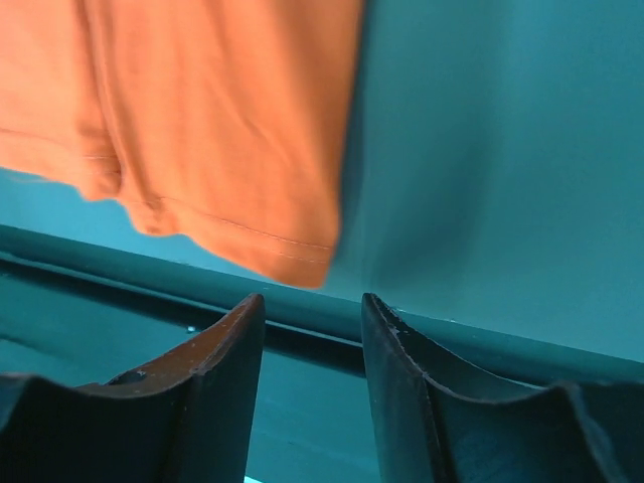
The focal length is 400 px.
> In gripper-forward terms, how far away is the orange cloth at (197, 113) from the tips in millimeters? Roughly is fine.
Around 40 millimetres
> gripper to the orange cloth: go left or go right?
Left
